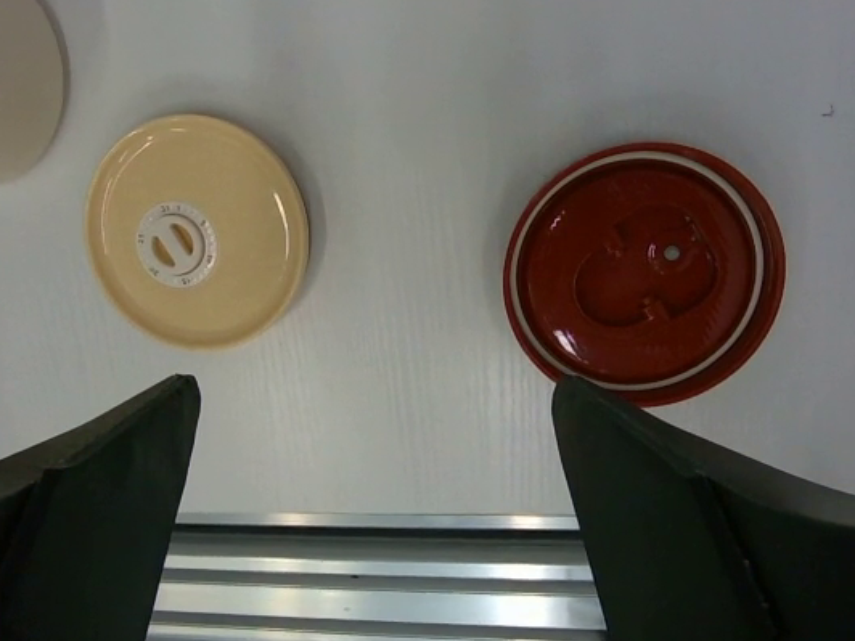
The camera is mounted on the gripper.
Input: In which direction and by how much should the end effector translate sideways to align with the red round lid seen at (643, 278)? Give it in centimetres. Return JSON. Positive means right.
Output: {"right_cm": 12.0}
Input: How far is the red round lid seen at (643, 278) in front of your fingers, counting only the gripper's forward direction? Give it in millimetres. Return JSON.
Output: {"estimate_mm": 111}
